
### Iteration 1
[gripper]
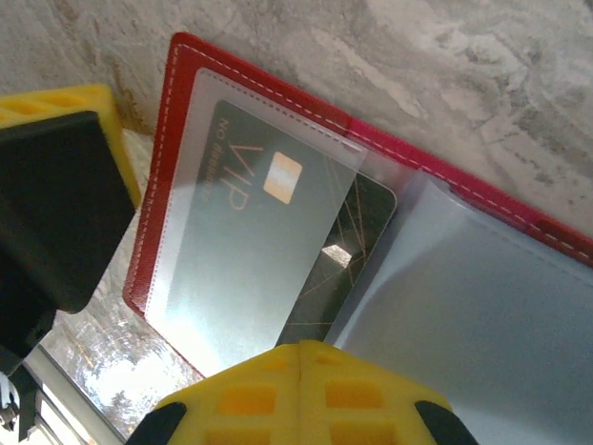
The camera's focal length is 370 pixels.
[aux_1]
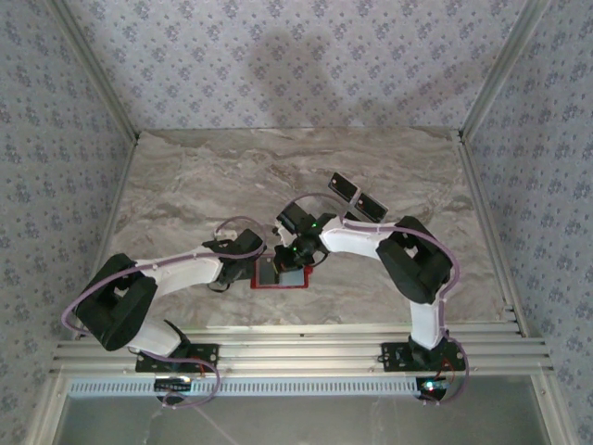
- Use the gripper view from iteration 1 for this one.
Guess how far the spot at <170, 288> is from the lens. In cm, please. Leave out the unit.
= 13.6

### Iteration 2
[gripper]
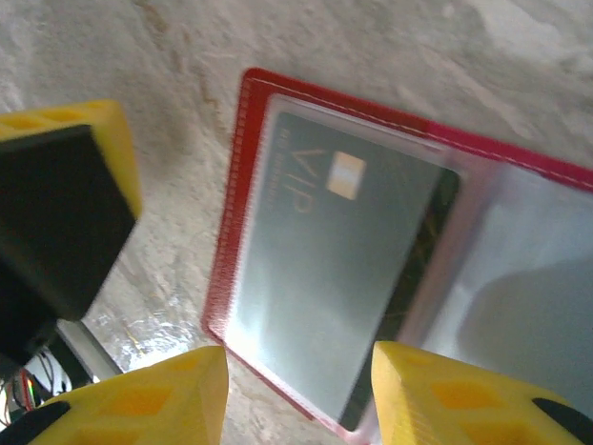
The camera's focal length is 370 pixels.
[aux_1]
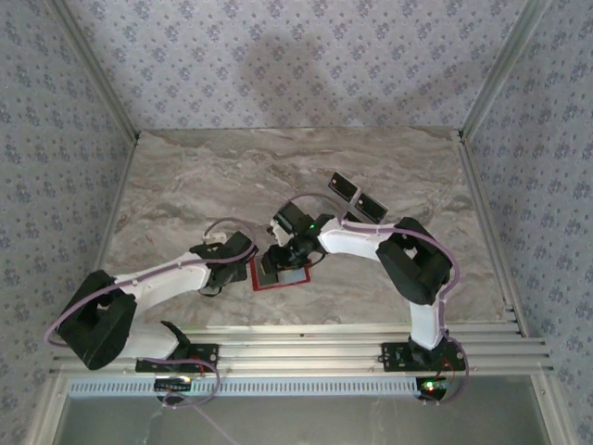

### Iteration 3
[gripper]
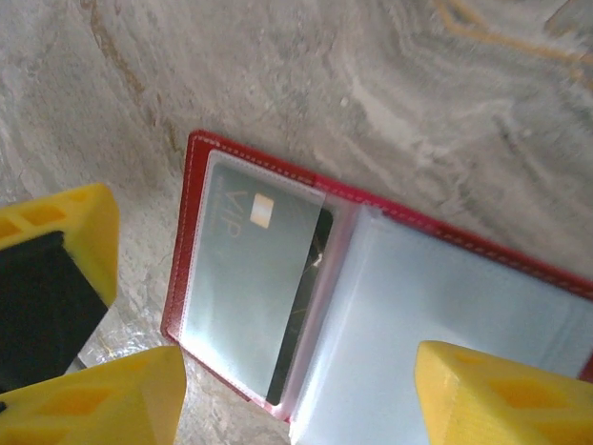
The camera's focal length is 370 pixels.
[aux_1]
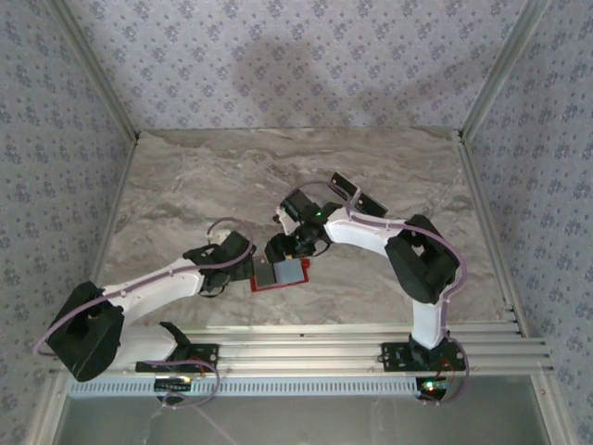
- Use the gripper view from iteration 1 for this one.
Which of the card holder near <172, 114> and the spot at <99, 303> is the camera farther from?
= spot at <99, 303>
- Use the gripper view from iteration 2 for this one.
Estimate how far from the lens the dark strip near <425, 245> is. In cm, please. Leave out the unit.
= 9.9
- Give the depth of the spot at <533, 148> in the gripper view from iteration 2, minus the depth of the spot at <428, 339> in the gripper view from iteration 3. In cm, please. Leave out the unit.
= -4.1
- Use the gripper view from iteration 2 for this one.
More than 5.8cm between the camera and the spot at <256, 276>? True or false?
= True.
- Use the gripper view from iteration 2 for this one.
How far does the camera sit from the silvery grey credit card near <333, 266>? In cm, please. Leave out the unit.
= 11.8
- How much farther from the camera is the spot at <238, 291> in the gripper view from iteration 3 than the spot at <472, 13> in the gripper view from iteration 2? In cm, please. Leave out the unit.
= 8.0
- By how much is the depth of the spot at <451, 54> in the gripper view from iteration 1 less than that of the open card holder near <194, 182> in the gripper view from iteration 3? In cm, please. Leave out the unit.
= 8.7
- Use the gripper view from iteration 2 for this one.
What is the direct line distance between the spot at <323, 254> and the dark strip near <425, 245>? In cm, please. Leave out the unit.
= 3.3
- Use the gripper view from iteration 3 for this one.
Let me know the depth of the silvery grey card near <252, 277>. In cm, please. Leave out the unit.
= 15.6
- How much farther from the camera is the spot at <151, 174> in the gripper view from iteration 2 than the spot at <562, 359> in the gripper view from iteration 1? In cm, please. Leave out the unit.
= 8.5
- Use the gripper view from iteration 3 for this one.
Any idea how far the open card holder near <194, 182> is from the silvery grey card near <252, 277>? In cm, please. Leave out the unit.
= 4.8
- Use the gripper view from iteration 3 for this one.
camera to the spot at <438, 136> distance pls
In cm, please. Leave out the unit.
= 10.8
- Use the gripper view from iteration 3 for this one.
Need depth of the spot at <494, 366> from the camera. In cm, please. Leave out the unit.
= 7.5
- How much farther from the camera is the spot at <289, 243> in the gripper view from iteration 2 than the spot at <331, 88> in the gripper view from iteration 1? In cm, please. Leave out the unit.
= 3.6
